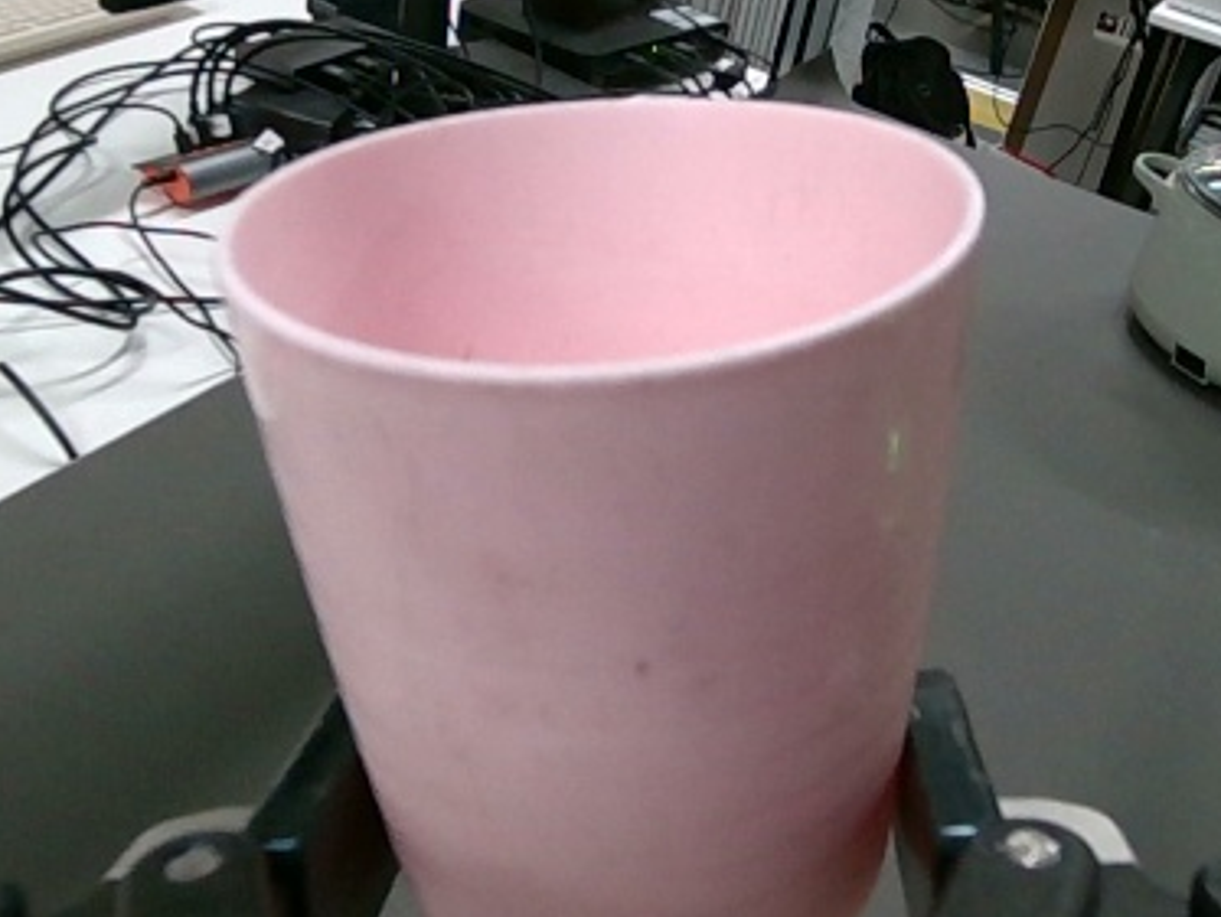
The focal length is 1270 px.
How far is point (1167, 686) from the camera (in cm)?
67.8
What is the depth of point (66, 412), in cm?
69.0
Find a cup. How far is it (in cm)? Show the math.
Location: (595, 778)
Edge pixels: (301, 562), (935, 562)
Apparent size = 935 − 301 = 634 px
Real size ≈ 5.7 cm
Distance = focal length × real size / apparent size = 1270 × 5.7 / 634 = 11.4 cm
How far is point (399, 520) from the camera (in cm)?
9.7
